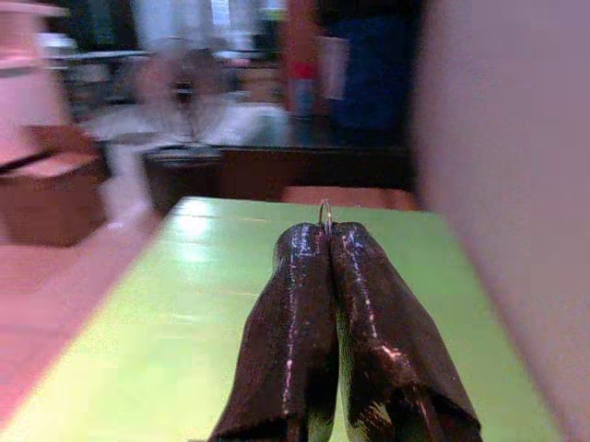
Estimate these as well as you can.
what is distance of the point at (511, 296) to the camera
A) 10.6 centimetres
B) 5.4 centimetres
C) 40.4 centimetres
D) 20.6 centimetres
C)

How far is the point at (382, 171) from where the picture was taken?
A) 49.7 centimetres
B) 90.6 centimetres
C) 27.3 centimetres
B)

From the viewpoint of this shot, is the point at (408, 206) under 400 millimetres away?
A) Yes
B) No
B)

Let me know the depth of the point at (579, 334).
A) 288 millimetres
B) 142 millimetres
A)

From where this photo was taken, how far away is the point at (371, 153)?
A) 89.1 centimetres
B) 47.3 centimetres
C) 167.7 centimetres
A)

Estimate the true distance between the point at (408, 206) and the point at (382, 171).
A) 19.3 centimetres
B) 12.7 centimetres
B)

